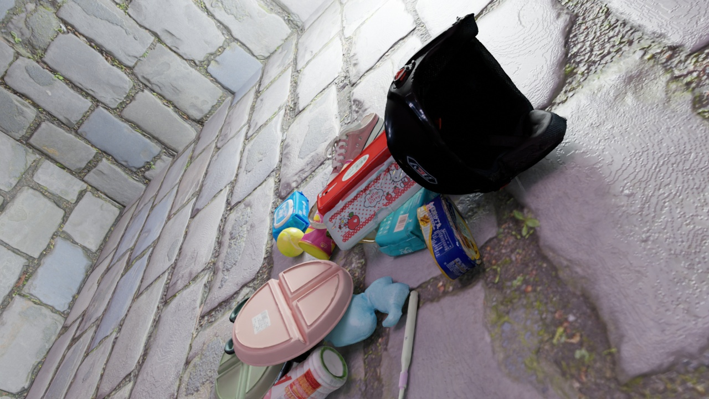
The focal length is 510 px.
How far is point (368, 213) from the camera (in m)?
0.96
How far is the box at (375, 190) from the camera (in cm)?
90.2
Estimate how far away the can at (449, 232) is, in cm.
75.2
